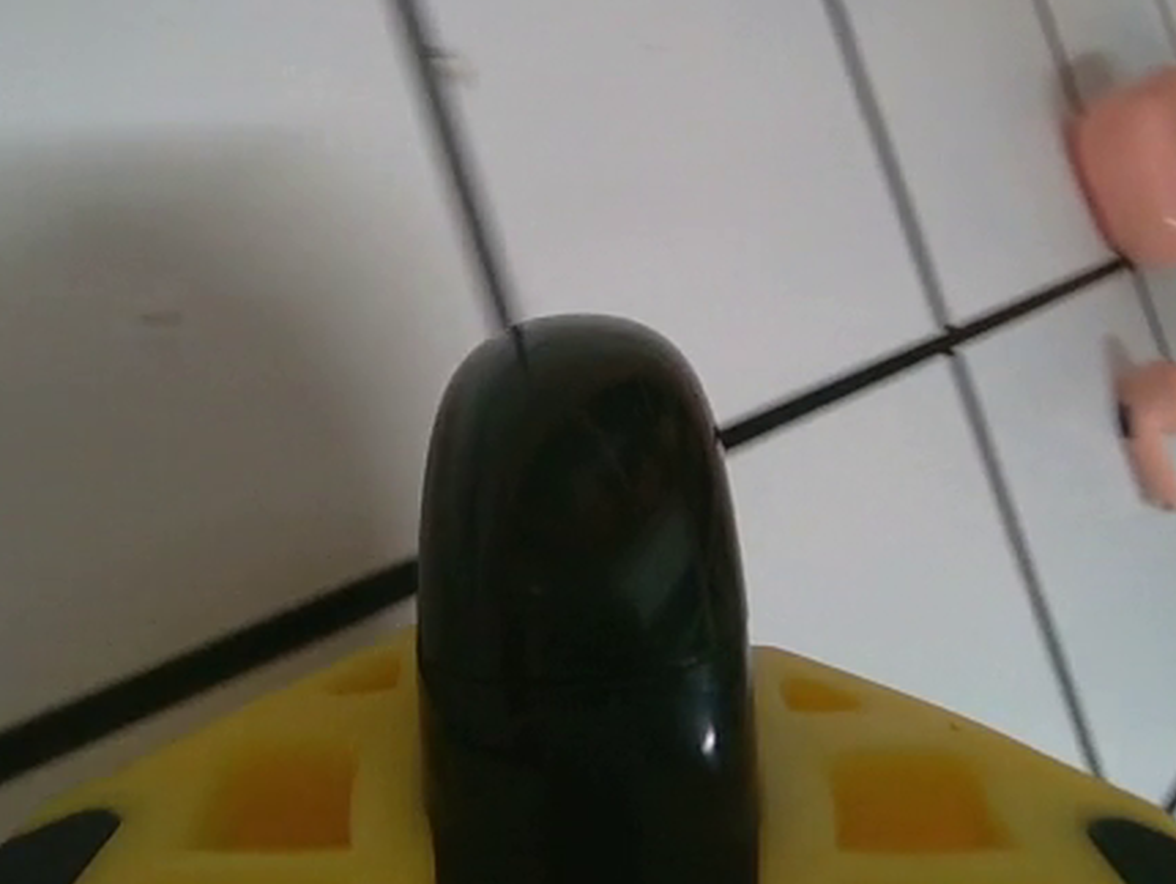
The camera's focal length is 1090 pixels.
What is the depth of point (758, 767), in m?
0.07
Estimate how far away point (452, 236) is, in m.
0.13
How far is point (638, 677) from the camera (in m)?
0.06
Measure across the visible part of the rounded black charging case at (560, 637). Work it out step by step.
Physical size ≈ 2.1 cm
Edge pixels: (420, 644), (745, 629)
Size in the image = sqrt((745 - 420)^2 + (644 - 629)^2) = 325 px
